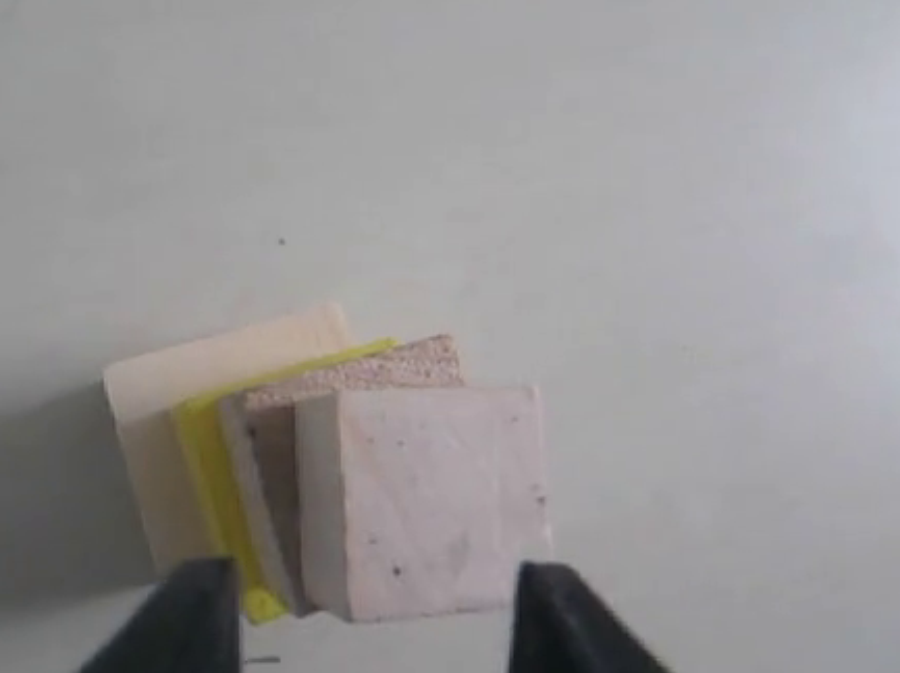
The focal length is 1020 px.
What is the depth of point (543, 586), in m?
0.111
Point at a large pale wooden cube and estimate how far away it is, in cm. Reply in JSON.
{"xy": [425, 482], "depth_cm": 17.9}
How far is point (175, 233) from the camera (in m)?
0.397
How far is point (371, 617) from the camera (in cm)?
17.4
